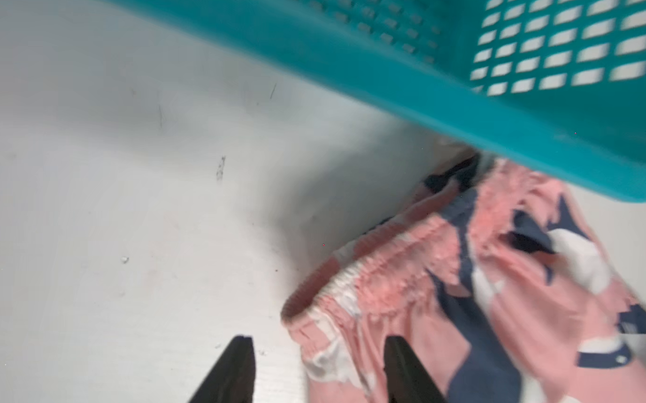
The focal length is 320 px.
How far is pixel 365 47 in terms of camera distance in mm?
71

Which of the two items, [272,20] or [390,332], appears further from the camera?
[390,332]

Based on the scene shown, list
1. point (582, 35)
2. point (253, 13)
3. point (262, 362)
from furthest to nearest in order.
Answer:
point (262, 362), point (582, 35), point (253, 13)

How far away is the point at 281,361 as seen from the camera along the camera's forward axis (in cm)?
18.3

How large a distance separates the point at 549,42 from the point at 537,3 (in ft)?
0.076

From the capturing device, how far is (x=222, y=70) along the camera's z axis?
15.7 cm

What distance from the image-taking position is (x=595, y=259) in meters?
0.204

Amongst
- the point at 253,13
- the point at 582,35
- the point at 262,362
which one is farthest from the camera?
the point at 262,362

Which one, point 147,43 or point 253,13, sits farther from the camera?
point 147,43

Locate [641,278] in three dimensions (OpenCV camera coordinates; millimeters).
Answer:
(265, 59, 267)

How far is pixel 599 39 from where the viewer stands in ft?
0.424

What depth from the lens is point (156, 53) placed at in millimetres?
148

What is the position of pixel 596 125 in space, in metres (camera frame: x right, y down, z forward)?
(0.112, -0.029, 0.126)

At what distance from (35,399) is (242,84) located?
0.166m

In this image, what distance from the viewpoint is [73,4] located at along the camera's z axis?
136mm

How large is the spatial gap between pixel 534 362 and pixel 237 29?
0.186 metres

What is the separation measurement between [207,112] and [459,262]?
14.1 centimetres

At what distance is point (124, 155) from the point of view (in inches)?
5.87

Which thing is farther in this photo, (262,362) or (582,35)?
(262,362)

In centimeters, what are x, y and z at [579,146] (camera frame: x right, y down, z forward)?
(7.7, -1.6, 9.3)

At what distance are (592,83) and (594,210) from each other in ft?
0.523

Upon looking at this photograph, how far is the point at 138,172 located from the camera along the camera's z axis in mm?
152

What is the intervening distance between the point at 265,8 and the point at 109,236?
5.36 inches
